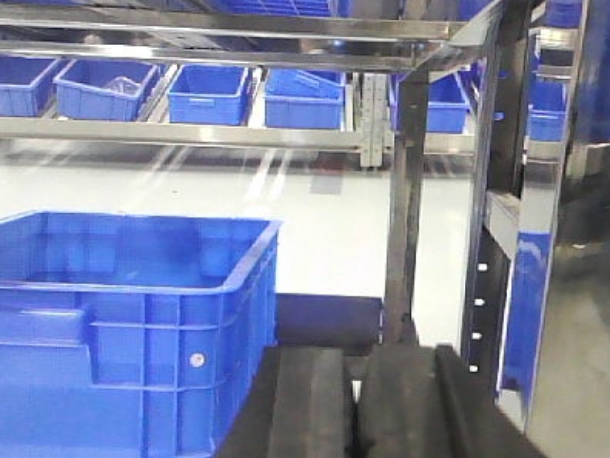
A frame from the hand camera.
> Depth of the steel post located at x=407, y=224 from the viewer, in millimeters?
974 millimeters
> The spot at x=576, y=101 — depth, in millimeters?
194 millimeters
> Now find how far the spot at x=576, y=101 is from the steel post located at x=407, y=224. Give it in millimeters.
783 millimeters
